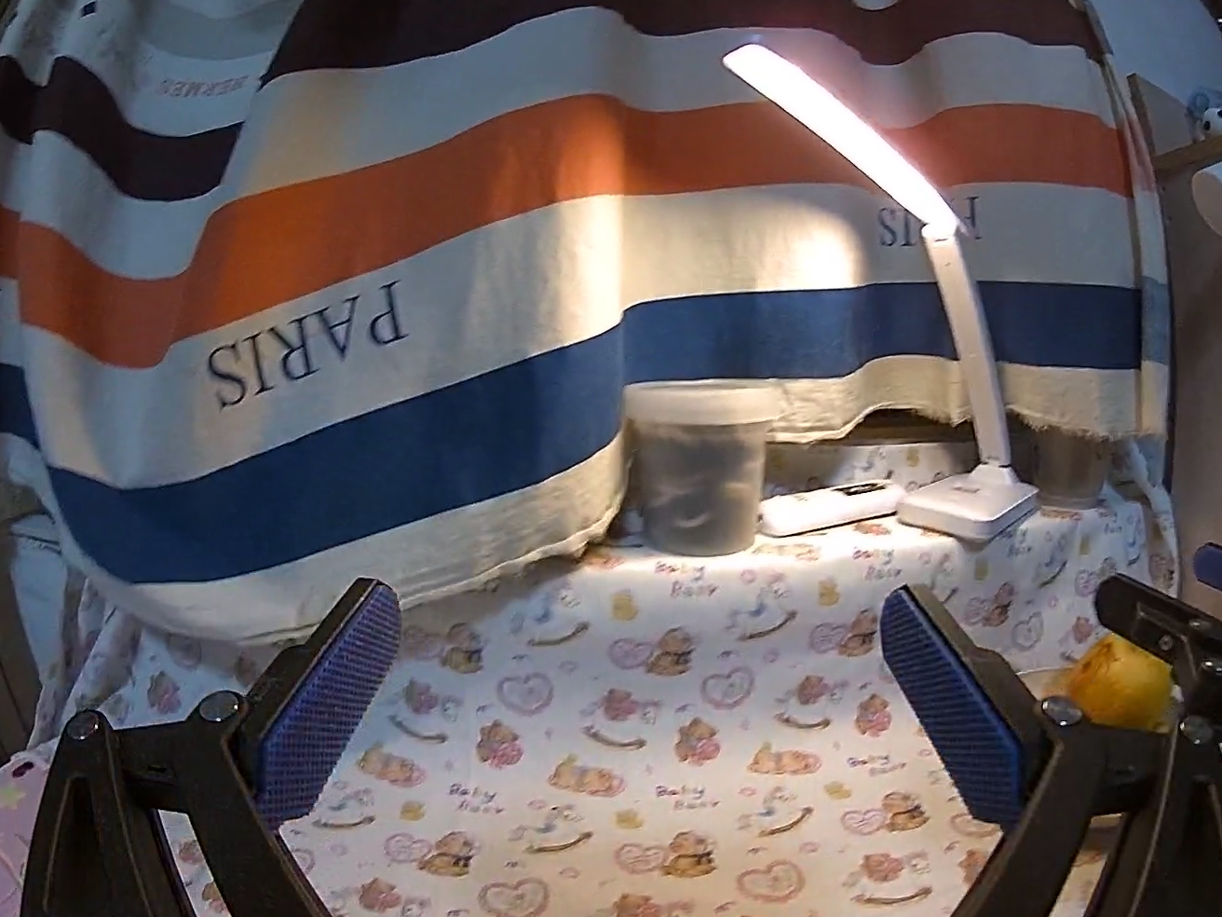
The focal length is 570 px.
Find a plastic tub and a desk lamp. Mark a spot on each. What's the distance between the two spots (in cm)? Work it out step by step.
Plastic tub: at (698, 432), depth: about 34.4 cm
Desk lamp: at (977, 504), depth: about 36.7 cm
Gap across the image: about 22.2 cm
Depth gap = 36.7 - 34.4 = 2.3 cm
Straight-line distance = sqrt(gap across the image^2 + depth gap^2) = sqrt(22.2^2 + 2.3^2) = 22.3 cm
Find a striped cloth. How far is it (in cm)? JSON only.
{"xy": [361, 146], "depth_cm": 27.7}
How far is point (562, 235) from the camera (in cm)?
29.6
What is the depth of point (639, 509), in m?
0.384
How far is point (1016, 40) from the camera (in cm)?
30.5
